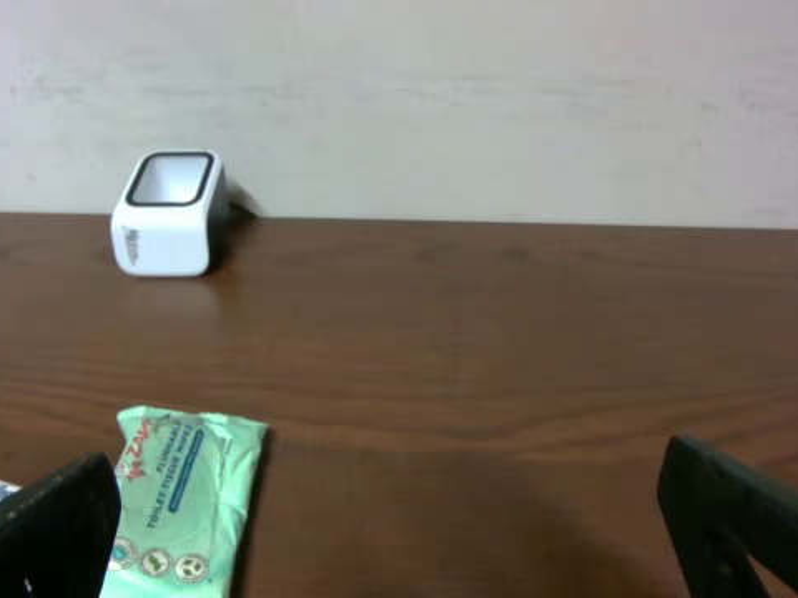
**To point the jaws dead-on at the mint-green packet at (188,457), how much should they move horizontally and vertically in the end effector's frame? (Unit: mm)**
left by 95, then down by 114

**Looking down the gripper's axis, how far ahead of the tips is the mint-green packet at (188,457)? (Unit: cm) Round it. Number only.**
14

